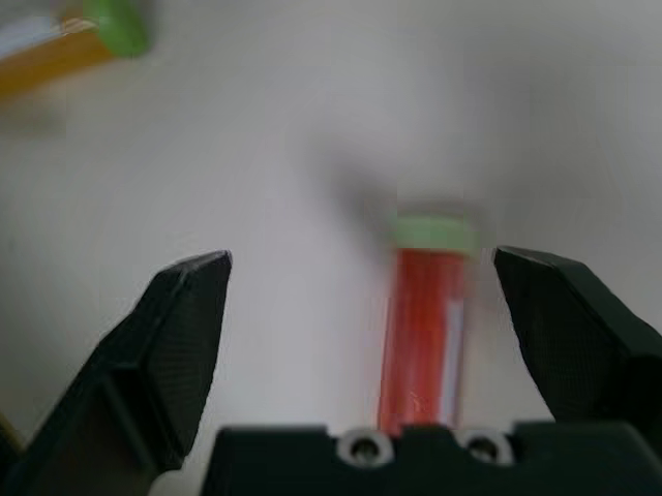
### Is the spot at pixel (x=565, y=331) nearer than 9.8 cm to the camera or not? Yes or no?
yes

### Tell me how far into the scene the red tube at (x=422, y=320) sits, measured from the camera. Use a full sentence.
Along the camera's viewing axis, the red tube at (x=422, y=320) is 14.5 cm out.

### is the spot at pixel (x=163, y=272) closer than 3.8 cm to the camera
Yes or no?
no

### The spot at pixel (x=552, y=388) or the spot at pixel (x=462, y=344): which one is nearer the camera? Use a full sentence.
Comparing how far the spot at pixel (x=552, y=388) and the spot at pixel (x=462, y=344) are from the camera, the nearer is the spot at pixel (x=552, y=388).

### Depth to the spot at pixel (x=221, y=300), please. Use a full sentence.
The spot at pixel (x=221, y=300) lies at roughly 9.4 cm from the camera.

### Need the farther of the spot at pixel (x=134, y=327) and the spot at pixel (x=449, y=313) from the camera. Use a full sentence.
In terms of distance to the camera, between the spot at pixel (x=134, y=327) and the spot at pixel (x=449, y=313) the larger belongs to the spot at pixel (x=449, y=313).

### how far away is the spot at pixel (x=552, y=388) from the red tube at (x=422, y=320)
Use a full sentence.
distance from the red tube at (x=422, y=320) to the spot at pixel (x=552, y=388) is roughly 6.9 cm

